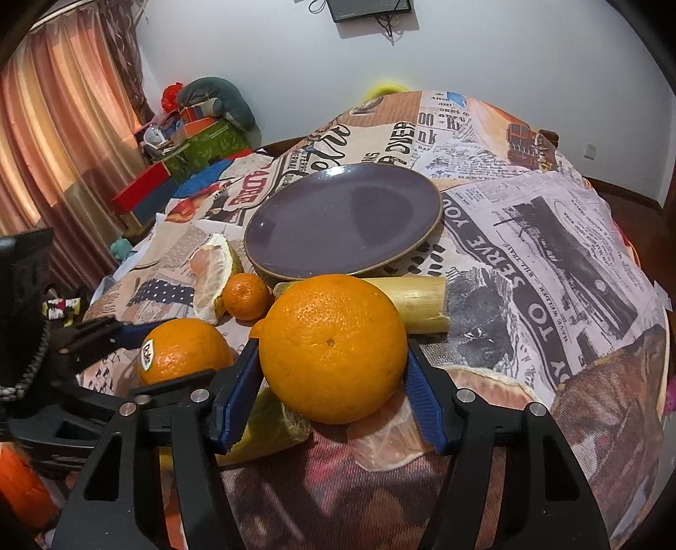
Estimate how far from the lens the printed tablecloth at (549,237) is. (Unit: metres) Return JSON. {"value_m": 0.178}
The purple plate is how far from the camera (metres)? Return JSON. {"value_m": 0.252}
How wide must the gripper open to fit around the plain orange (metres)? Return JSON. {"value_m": 0.061}
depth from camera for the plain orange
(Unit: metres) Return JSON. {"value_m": 0.086}
